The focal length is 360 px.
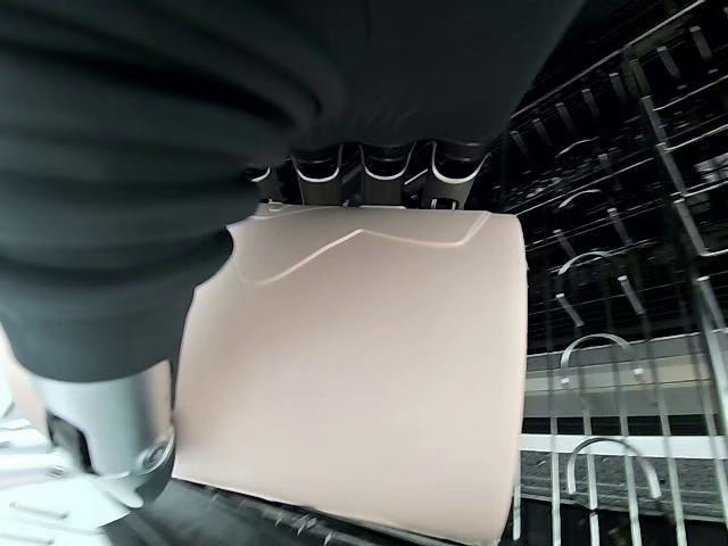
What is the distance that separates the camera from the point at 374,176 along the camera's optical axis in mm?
117

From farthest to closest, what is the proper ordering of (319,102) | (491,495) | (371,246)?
(371,246), (491,495), (319,102)

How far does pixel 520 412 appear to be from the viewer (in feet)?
0.337

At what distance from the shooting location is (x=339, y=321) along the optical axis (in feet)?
0.350

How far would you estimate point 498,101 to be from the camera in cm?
7.1

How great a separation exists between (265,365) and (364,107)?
0.075 m

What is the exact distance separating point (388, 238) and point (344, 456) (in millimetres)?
67

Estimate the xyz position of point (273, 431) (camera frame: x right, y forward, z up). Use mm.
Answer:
(-22, 107, -42)

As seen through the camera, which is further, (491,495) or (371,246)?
(371,246)

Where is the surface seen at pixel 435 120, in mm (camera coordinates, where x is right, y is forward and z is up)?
(19, 77, 37)

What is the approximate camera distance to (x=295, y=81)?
53 mm

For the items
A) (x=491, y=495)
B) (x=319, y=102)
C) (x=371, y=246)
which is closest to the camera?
(x=319, y=102)

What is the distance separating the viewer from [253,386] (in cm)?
10.8

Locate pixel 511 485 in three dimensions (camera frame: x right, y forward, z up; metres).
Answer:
(0.045, 0.099, -0.053)

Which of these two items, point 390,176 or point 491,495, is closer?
point 491,495

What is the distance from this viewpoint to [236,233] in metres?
0.113

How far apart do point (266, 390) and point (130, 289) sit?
0.056m

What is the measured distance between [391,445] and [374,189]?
82 millimetres

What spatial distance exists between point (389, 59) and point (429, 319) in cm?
6.6

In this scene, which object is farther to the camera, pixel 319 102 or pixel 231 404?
pixel 231 404

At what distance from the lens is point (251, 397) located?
10.8cm

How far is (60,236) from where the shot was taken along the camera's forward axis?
5.4 centimetres

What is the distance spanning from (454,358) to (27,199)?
9.4 cm
